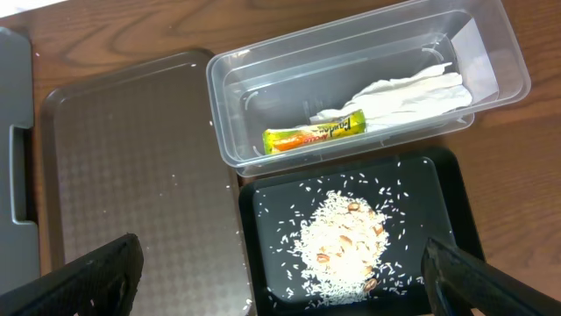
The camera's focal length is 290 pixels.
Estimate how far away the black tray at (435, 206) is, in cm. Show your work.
Real size ≈ 28.2 cm
Edges: (250, 263), (473, 222)
Size in the image = √((473 − 250)² + (263 − 222)²) = 227 px
Depth = focal length × real size ÷ size in the image = 290 × 28.2 ÷ 227 = 36.0 cm
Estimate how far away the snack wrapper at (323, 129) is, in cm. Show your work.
Real size ≈ 13.2 cm
Edges: (264, 142), (365, 121)
Size in the image = √((365 − 264)² + (142 − 121)²) = 103 px
Depth = focal length × real size ÷ size in the image = 290 × 13.2 ÷ 103 = 37.2 cm
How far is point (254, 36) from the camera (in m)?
0.431
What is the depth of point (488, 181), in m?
0.359
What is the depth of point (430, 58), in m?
0.381
